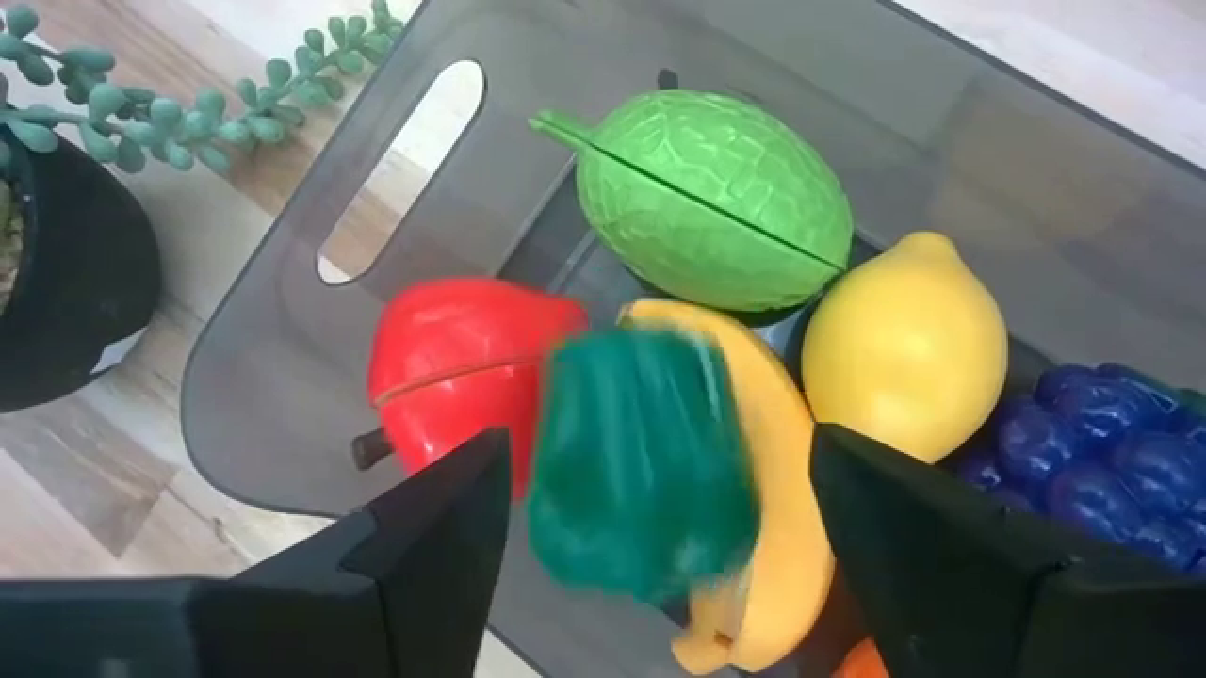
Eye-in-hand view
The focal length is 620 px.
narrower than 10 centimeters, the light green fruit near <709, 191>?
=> Yes.
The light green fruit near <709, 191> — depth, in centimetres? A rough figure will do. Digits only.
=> 13
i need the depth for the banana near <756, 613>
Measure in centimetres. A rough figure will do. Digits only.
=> 14
